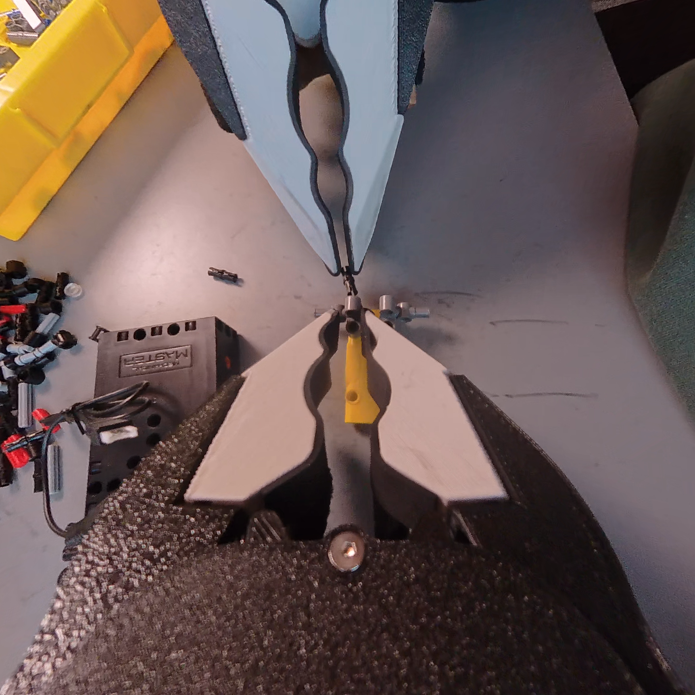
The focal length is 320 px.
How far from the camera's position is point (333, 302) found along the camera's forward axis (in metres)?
0.17

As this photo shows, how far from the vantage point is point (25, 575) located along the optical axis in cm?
15.2

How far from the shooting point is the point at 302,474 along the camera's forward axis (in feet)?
0.23

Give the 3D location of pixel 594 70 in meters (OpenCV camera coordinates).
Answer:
(0.155, -0.172, 0.196)

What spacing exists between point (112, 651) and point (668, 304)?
0.20 metres

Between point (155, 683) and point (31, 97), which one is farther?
point (31, 97)

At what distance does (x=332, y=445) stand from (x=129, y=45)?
26.1cm

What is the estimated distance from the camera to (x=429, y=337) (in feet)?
0.54

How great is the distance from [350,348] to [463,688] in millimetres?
124

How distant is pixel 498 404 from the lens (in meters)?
0.15

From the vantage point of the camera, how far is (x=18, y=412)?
17.0 centimetres

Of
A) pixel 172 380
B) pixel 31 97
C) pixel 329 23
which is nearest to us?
pixel 329 23

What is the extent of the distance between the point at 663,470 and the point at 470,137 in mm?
201

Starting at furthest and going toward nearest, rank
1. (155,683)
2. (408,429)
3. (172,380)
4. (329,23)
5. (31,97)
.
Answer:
1. (31,97)
2. (172,380)
3. (329,23)
4. (408,429)
5. (155,683)

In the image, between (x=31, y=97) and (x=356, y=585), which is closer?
(x=356, y=585)

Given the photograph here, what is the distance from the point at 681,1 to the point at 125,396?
1.697 feet

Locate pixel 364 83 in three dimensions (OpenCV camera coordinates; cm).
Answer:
(0.7, -9.5, 11.6)

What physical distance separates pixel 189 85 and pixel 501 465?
297 mm

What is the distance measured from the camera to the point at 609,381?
0.15 m

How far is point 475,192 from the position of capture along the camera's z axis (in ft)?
0.60

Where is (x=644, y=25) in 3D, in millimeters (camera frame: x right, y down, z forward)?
(251, -270, 264)

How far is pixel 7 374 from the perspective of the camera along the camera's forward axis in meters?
0.17

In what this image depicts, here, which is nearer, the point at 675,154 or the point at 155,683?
the point at 155,683
